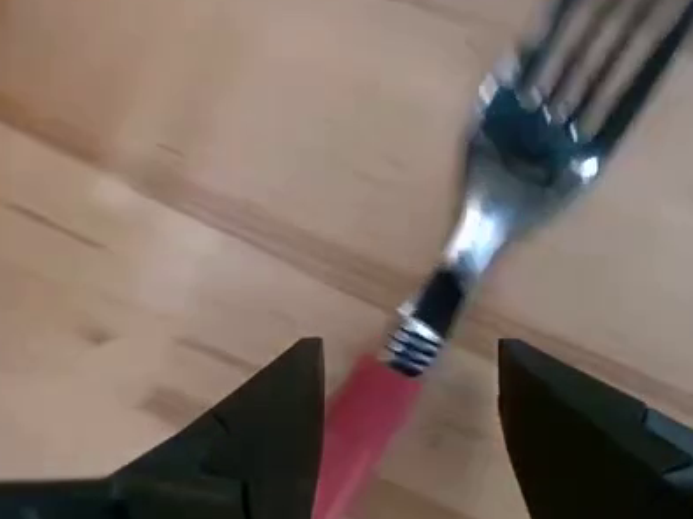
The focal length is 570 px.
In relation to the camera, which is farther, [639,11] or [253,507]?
[639,11]

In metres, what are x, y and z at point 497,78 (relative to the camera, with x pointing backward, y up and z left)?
(-0.116, 0.037, -0.031)

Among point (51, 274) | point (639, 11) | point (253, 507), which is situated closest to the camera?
point (253, 507)

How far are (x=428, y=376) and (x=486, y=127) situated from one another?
0.05m

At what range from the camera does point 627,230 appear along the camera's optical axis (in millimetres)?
114

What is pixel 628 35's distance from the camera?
0.11 meters

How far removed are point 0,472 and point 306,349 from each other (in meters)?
0.09

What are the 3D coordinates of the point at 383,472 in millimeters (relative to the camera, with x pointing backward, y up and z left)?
(-124, -46, -8)

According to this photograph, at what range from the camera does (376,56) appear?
119 mm

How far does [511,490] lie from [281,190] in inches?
3.18

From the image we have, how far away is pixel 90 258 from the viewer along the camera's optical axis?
131 mm

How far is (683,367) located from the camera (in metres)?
0.11

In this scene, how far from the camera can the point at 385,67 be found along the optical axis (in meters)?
0.12

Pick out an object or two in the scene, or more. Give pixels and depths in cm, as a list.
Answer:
- red-handled fork (371,416): 11.7 cm

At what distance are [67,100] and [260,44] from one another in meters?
0.05

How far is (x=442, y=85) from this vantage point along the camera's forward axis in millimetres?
118

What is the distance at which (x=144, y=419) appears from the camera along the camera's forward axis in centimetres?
13.1

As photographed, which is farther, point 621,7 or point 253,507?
point 621,7
